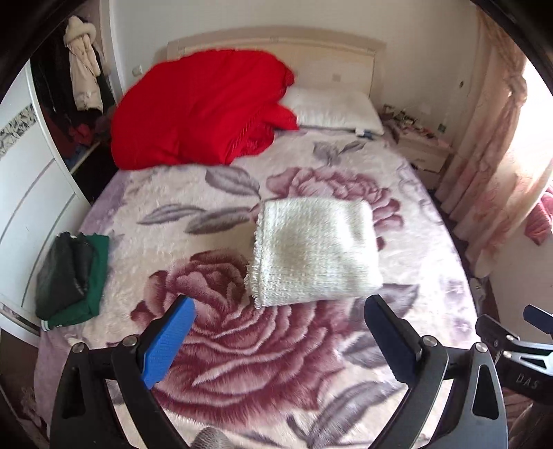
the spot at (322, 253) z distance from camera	39.3 cm.
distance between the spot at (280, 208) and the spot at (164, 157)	57.2 cm.
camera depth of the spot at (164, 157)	70.6 cm.
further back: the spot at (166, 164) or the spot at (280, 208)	The spot at (166, 164).
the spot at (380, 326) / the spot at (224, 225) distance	50.0 cm.
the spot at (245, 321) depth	39.2 cm.
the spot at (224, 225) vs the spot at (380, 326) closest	The spot at (380, 326).
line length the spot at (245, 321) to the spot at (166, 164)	67.8 cm.
